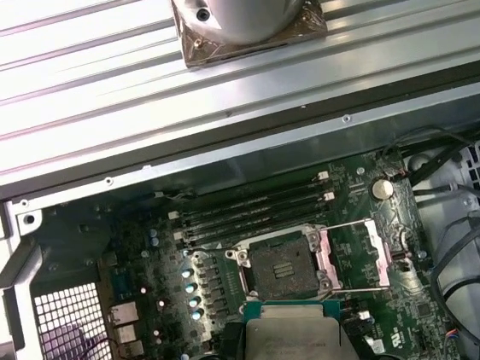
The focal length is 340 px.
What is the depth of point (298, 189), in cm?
33.4
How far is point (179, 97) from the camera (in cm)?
37.0
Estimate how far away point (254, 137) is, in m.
0.191
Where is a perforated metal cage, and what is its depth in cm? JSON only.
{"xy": [69, 314], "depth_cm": 25.3}
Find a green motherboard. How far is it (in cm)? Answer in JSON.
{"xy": [196, 256], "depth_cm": 33.2}
